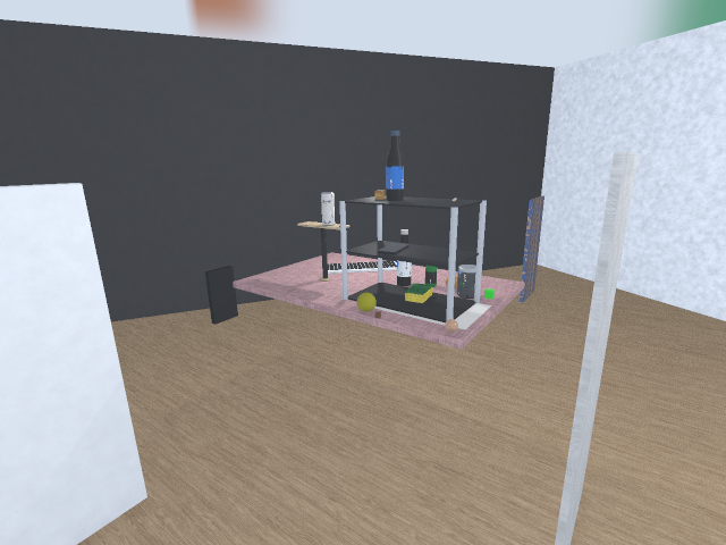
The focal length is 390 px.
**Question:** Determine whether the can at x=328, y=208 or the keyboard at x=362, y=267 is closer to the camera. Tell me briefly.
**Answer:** The can, by the look of it.

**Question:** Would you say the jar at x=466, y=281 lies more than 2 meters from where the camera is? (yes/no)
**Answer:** No

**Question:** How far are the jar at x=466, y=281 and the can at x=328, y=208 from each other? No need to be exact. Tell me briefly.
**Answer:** About 0.6 meters.

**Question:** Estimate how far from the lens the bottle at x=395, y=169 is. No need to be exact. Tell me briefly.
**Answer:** 1.3 meters or so.

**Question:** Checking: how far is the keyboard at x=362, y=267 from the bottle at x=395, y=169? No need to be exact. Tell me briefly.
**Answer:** Straight line: 0.6 meters.

